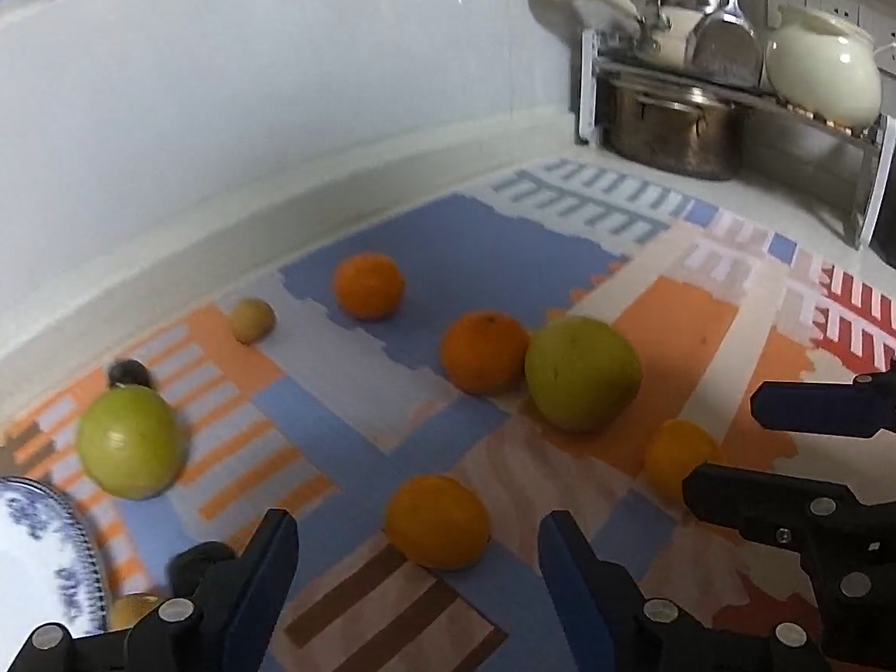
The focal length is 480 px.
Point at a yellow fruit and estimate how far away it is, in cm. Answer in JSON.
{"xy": [437, 521], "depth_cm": 14.5}
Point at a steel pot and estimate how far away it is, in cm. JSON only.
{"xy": [674, 128], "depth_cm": 42.5}
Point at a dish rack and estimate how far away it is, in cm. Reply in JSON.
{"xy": [605, 52], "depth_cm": 44.8}
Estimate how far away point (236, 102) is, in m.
0.268
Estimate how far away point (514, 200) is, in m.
0.392
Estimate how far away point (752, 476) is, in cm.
10.2
